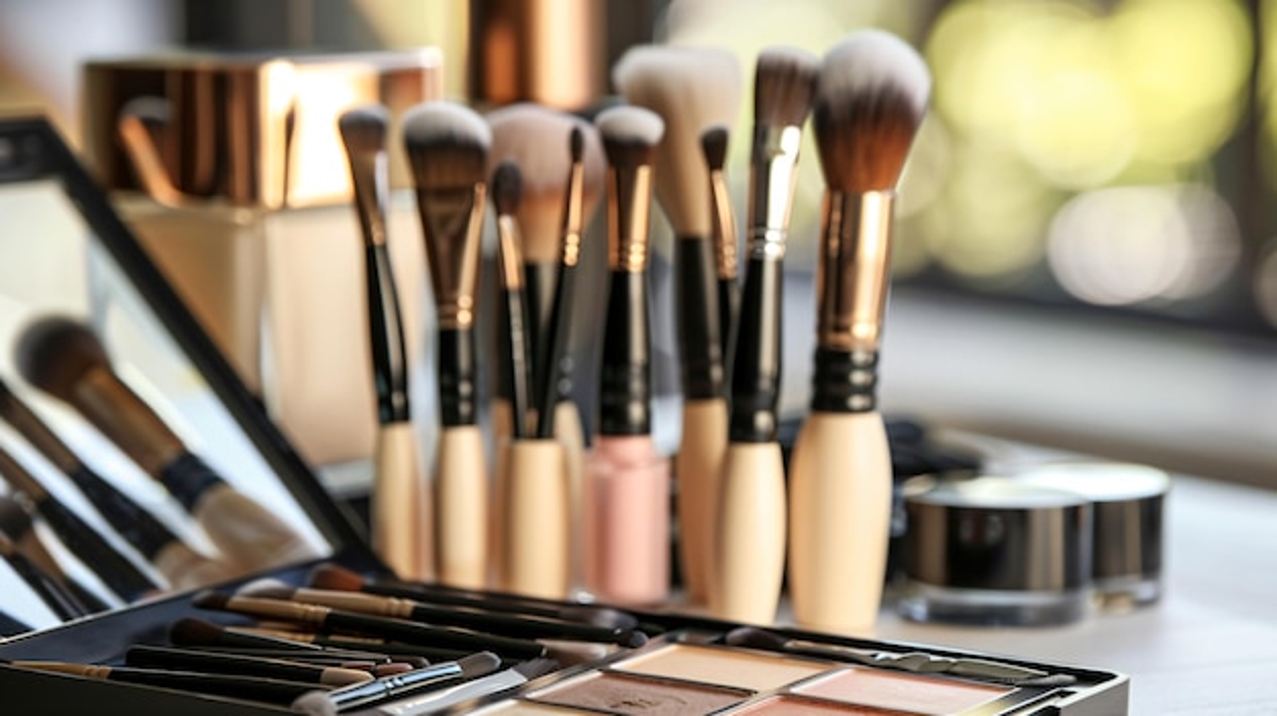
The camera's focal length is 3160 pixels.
Longest visible extent of the makeup brush at (851, 333) (m)? Answer in a sentence.
Answer:
Taking its longest dimension, the makeup brush at (851, 333) measures about 0.149 m.
How much is the width of the cosmetic jar at (994, 551) (m)? Answer in a sentence.
Answer:
To fit around the cosmetic jar at (994, 551), the fingers should spread 0.048 m.
Tell me how wide the gold brush ferrule at (853, 270) is. Use m. Answer in a sentence.
Answer:
The span of the gold brush ferrule at (853, 270) from edge to edge is 0.017 m.
gripper aperture needed for the beige brush handle at (839, 521) (m)? Answer in a sentence.
Answer:
The estimated width of the beige brush handle at (839, 521) is 0.025 m.
What's your best estimate of how long the eyeshadow pan at (725, 666) is (m)? Answer in a sentence.
Answer:
Lengthwise, the eyeshadow pan at (725, 666) comes in at around 0.048 m.
How long would a straight line from the beige brush handle at (839, 521) to the brush bristle at (684, 119) be (m)? Answer in a sentence.
Answer:
As the crow flies, the beige brush handle at (839, 521) to the brush bristle at (684, 119) is 0.113 m.
Distance of the makeup brush at (851, 333) relative to the gold brush ferrule at (853, 270) (m)? Answer in a sentence.
Answer:
The segment joining the gold brush ferrule at (853, 270) and the makeup brush at (851, 333) has a length of 0.016 m.
Check the length of the beige brush handle at (839, 521). Use m. Answer in a sentence.
Answer:
From one end to the other, the beige brush handle at (839, 521) is roughly 0.055 m.
